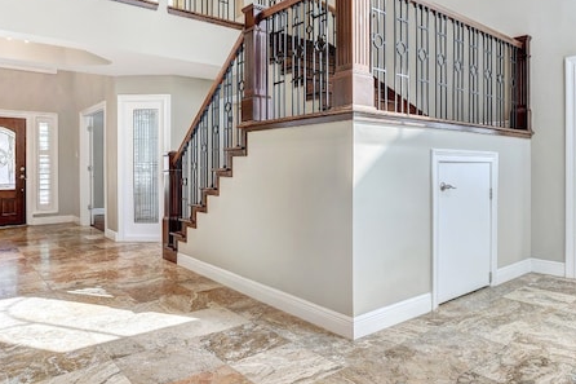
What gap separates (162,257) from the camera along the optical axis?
5423mm

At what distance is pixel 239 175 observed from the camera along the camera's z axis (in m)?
3.85

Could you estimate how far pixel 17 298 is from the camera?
3.91 m

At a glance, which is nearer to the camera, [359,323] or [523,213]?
[359,323]

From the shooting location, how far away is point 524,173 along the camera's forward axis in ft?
14.1

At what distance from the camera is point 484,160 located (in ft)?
12.1

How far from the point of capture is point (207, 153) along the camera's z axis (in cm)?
495

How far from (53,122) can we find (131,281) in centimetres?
566

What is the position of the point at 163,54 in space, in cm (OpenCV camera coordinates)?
(-142, -158, 518)

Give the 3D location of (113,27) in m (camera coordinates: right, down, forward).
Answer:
(-1.83, -1.73, 4.78)

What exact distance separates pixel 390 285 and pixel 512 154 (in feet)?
6.86

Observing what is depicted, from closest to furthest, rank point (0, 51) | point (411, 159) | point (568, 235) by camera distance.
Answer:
point (411, 159) → point (568, 235) → point (0, 51)

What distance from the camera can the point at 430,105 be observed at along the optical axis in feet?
17.3

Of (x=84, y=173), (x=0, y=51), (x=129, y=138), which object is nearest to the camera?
(x=0, y=51)

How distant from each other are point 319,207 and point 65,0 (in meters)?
3.45

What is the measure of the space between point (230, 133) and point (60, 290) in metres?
2.03

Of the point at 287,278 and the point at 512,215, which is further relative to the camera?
the point at 512,215

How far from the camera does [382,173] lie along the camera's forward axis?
289 centimetres

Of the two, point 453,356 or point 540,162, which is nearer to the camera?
point 453,356

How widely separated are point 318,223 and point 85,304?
2015 mm

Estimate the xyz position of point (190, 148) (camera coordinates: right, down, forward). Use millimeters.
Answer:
(-1204, -554, 5660)

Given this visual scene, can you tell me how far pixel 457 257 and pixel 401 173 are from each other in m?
0.98

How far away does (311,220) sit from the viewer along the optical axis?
307cm
